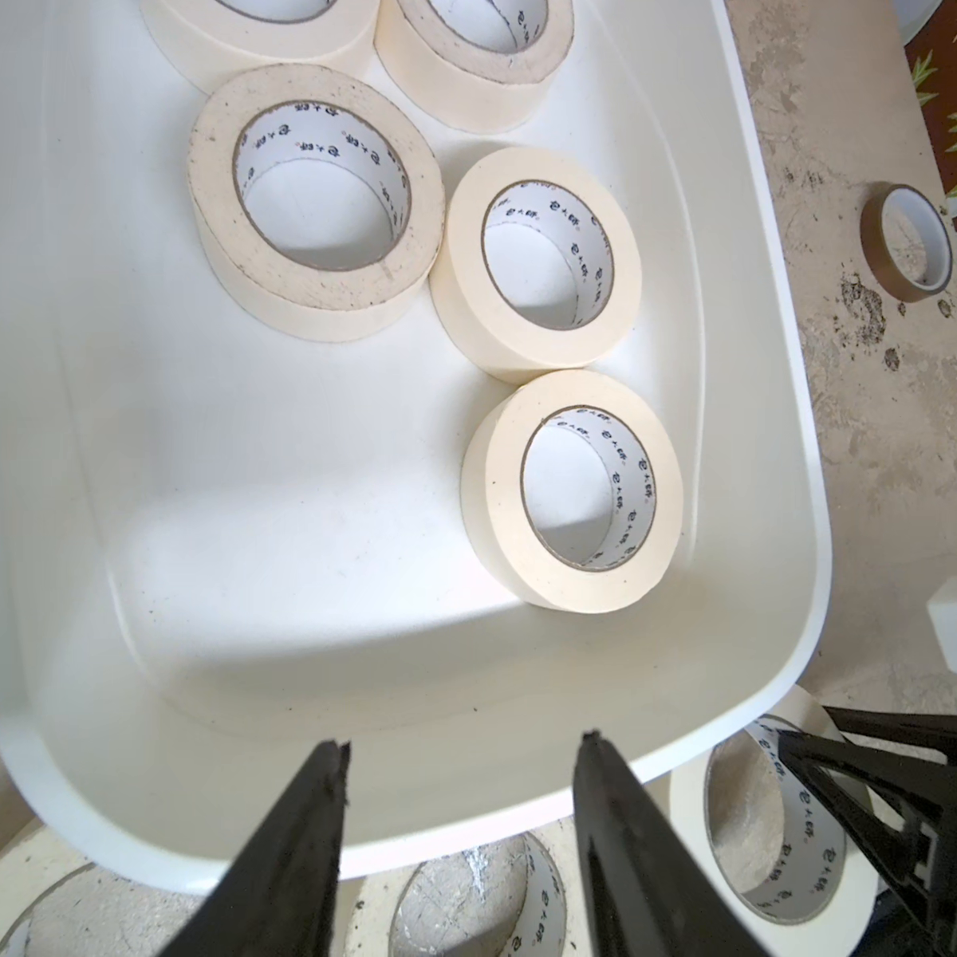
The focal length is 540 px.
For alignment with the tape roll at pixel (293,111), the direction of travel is left.
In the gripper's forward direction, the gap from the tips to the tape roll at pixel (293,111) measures 0.236 m.
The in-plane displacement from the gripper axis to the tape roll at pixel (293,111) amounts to 0.084 m left and 0.115 m up.
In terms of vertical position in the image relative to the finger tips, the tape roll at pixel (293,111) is further up.
